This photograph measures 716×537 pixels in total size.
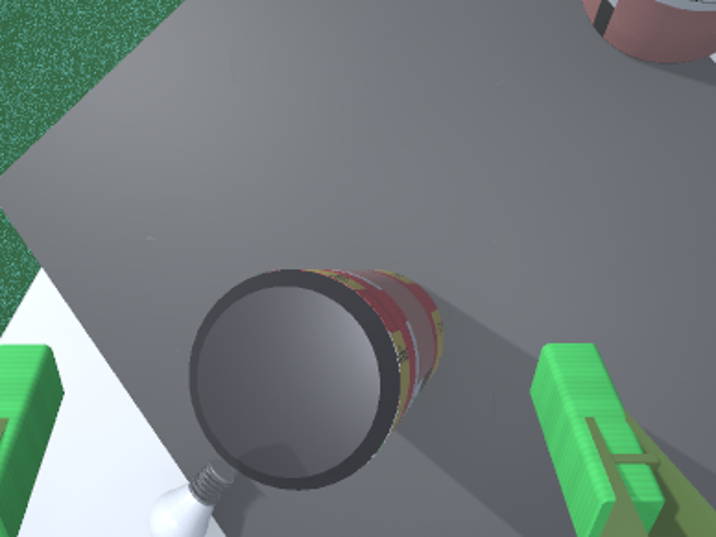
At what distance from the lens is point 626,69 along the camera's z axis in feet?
0.94

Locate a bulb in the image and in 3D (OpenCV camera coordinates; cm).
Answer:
(189,508), at (-6.9, 9.8, 29.9)

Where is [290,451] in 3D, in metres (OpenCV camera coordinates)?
(-0.016, 0.043, 0.174)

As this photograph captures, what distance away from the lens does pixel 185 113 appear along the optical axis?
0.32 metres

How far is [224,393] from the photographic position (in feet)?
0.58

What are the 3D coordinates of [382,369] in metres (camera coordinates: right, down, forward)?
(0.005, 0.023, 0.171)

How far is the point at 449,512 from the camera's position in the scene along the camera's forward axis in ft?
0.98

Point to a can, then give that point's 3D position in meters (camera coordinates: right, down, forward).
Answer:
(310, 371), at (-0.011, 0.024, 0.173)

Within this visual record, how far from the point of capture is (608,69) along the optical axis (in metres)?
0.29

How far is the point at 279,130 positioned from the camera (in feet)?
1.03

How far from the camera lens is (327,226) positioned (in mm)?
310

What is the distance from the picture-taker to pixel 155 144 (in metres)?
0.33
